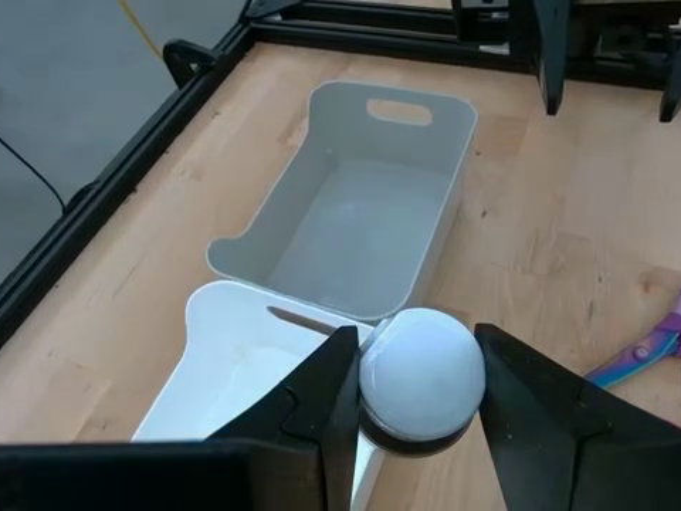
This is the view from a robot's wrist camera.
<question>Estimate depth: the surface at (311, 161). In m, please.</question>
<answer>It's 0.392 meters away.</answer>
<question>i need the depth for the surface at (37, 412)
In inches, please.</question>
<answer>Approximately 13.7 inches.</answer>
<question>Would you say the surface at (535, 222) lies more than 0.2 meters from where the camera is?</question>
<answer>yes</answer>
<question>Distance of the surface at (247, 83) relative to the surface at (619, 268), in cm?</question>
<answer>I'd say 42.6 centimeters.</answer>
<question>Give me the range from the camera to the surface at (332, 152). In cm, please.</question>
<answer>Maybe 41.5 centimeters.</answer>
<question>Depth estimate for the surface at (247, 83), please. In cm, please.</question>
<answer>The surface at (247, 83) sits about 53.1 centimeters away.</answer>
